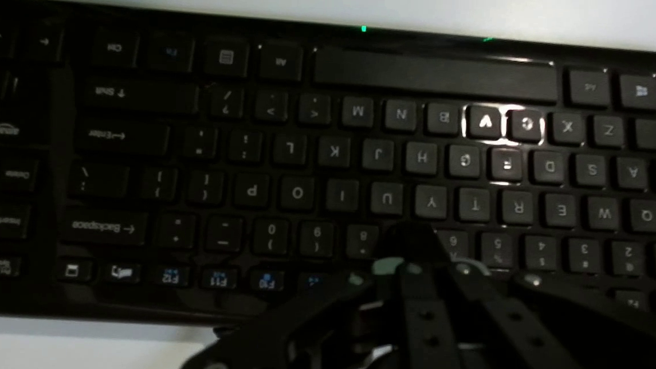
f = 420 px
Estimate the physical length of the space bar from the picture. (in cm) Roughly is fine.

11 centimeters

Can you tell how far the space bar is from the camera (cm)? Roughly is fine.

19 centimeters

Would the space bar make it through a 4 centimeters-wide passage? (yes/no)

yes

